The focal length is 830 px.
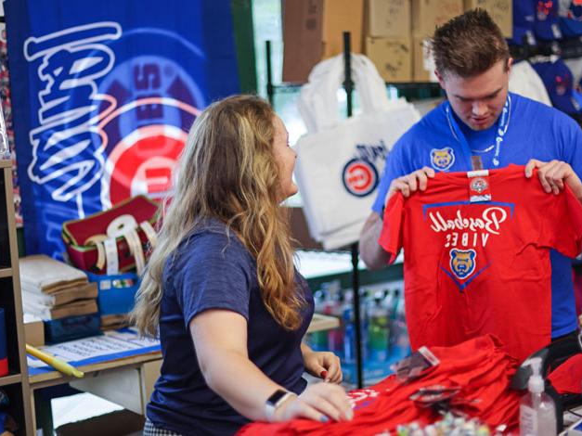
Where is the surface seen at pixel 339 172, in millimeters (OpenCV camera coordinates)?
(231, -219, 3967)

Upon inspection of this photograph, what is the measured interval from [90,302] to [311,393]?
1990mm

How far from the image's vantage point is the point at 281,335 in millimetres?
1854

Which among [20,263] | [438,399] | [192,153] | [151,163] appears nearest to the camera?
[438,399]

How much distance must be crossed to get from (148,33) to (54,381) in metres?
1.85

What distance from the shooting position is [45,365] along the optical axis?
2983 millimetres

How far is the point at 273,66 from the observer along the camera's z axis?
4.55 m

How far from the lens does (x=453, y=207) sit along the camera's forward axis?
2.48 m

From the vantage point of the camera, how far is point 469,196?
8.06 ft

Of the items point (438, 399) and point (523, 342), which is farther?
point (523, 342)

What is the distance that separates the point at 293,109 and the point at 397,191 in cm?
241

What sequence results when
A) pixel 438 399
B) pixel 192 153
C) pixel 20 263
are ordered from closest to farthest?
pixel 438 399
pixel 192 153
pixel 20 263

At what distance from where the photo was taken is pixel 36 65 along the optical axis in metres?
3.70

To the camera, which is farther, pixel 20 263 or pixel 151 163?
pixel 151 163

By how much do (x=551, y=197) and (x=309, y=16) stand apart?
2.01 m

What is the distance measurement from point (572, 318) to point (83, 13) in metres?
2.55

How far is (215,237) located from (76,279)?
1669mm

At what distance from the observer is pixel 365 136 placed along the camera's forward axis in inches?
157

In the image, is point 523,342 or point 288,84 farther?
point 288,84

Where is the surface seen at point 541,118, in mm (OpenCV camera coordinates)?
(786, -313, 2586)

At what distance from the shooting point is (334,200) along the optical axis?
3.98 metres

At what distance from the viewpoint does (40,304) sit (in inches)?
128

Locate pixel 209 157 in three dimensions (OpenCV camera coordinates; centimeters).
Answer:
(-18, -13, 184)
